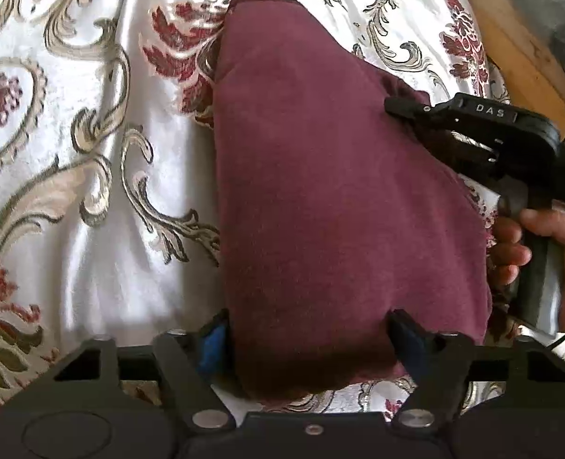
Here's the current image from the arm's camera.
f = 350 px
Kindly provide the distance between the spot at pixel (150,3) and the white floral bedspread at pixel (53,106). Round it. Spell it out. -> eleven centimetres
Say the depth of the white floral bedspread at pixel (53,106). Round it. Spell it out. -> fifteen centimetres
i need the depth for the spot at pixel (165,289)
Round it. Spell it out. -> sixteen centimetres
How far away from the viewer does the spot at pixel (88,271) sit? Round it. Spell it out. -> fourteen centimetres
